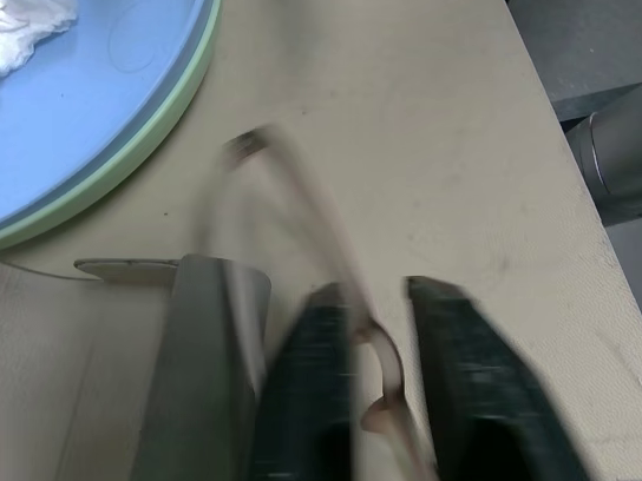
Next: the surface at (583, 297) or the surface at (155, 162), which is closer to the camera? the surface at (583, 297)
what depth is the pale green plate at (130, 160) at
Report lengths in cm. 15.5 centimetres
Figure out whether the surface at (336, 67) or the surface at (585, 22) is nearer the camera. the surface at (336, 67)
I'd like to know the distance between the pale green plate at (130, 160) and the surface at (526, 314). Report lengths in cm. 13.3 centimetres
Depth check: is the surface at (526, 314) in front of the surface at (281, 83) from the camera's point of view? yep
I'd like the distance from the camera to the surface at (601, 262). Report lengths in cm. 13.2 centimetres
